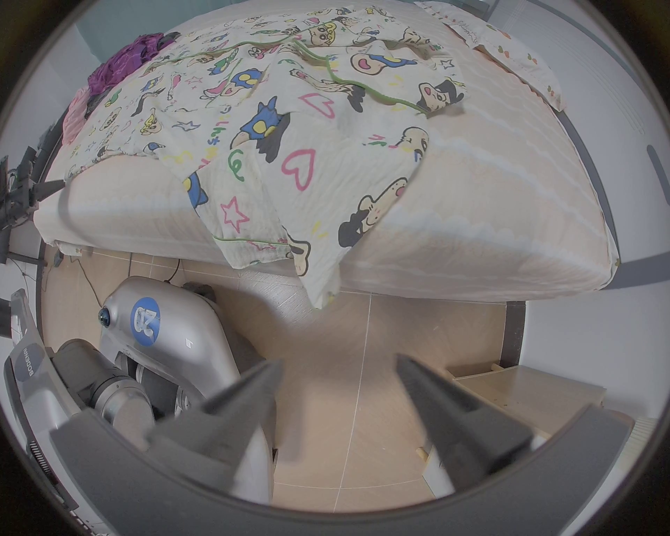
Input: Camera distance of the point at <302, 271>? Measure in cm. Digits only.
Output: 12
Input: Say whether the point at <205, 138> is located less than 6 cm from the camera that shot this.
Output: no
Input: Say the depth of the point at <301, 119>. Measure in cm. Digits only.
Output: 9
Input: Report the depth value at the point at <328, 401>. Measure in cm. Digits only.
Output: 46
